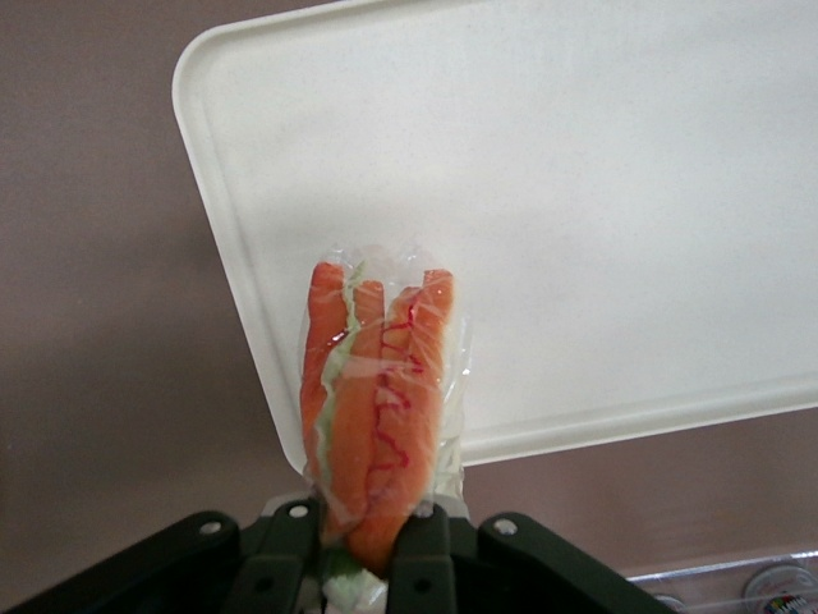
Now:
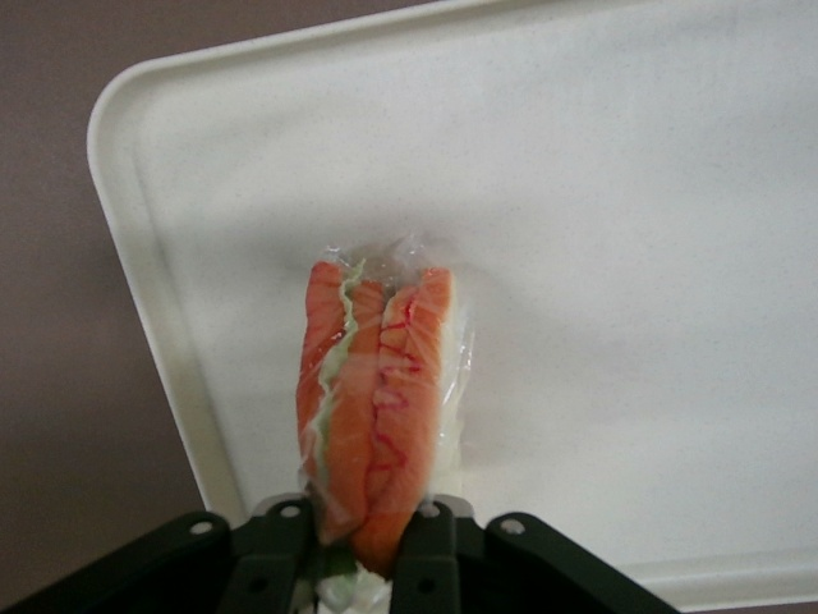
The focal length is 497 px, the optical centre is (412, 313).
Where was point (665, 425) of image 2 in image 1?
[603, 300]
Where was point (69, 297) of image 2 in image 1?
[148, 215]
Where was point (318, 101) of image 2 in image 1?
[345, 57]
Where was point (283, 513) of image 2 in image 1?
on the gripper
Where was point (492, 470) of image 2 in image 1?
[478, 341]
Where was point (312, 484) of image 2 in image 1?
on the gripper
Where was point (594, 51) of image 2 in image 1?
[545, 18]
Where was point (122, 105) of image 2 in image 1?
[196, 60]
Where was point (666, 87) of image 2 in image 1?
[596, 45]
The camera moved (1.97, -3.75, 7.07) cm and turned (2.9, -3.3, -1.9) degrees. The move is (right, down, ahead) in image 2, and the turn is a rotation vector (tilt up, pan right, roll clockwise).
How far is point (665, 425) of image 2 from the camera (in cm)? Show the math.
Match in image 1: (603, 300)
Lens distortion: small
Corrected for the turn = (603, 300) rotated by (-2.9, 3.3, 1.9) degrees = (637, 332)
Disparity in y = 332 - 425 = -93 px
Pixels from centre = 332 - 313 = 19 px
Depth = (focal length * move down - pixels from centre * move ahead) / disparity = (497 * (-3.75) - 19 * 7.07) / (-93) = (-1863.75 - 134.33) / (-93) = -1998.08 / (-93) = 21.5 cm
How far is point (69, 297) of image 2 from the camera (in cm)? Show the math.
Match in image 1: (148, 215)
Lens distortion: small
Corrected for the turn = (148, 215) rotated by (-2.9, 3.3, 1.9) degrees = (189, 235)
Disparity in x = 189 - 69 = 120 px
Pixels from centre = 189 - 412 = -223 px
Depth = (focal length * move right - pixels from centre * move ahead) / disparity = (497 * 1.97 - (-223) * 7.07) / 120 = (979.09 - (-1576.61)) / 120 = 2555.7 / 120 = 21.3 cm
